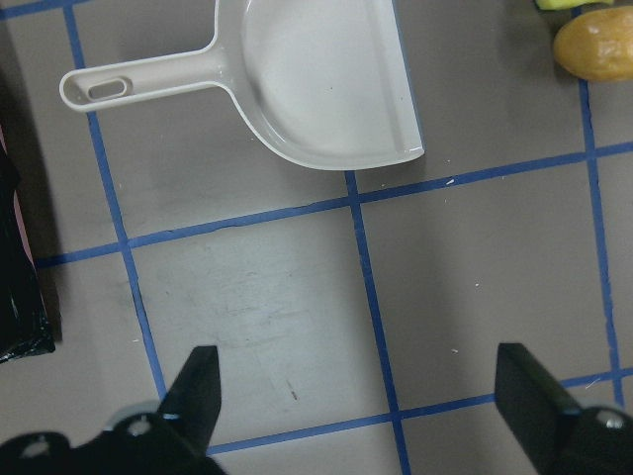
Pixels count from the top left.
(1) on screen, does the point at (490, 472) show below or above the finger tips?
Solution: Below.
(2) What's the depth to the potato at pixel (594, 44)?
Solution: 393 millimetres.
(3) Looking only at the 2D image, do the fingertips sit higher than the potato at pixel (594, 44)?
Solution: No.
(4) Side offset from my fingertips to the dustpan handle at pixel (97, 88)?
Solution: Left: 205 millimetres.
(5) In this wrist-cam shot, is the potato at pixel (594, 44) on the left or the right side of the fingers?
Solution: Right.
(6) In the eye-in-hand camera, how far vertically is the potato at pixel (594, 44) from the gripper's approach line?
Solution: Up: 151 millimetres.
